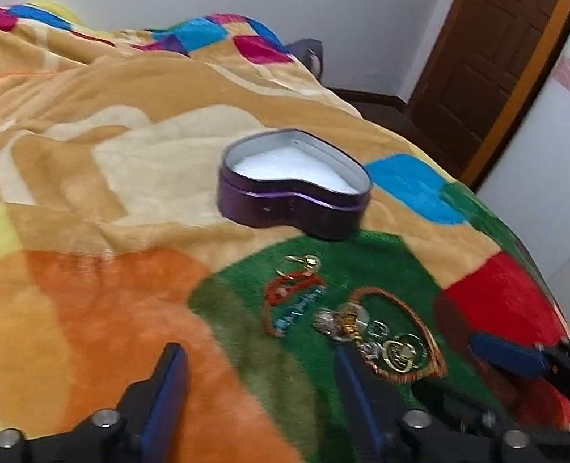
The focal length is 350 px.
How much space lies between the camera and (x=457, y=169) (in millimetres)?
1804

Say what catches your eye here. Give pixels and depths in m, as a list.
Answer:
- purple heart-shaped tin (294, 185): 0.210 m
- blanket (62, 250): 0.151 m
- wooden door (505, 29): 1.361 m

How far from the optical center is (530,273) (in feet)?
0.876

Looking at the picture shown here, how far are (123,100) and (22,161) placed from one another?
114mm

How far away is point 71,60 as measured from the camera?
1.355 feet

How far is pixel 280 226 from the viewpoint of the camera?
227 millimetres

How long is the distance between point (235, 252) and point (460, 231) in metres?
0.188

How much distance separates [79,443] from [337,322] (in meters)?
0.144

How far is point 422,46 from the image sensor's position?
1.883 m

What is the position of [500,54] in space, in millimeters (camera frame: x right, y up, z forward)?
(1166, 975, 1439)

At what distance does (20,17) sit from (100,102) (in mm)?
391

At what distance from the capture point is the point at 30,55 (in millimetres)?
381

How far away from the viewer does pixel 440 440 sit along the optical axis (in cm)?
6.6

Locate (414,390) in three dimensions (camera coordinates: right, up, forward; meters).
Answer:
(0.065, -0.076, 0.150)

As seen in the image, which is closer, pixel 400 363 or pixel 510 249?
pixel 400 363

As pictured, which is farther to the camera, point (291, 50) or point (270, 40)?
point (291, 50)

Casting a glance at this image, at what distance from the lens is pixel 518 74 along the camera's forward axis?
1377 millimetres

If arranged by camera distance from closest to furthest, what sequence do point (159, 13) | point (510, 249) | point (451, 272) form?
point (451, 272) < point (510, 249) < point (159, 13)
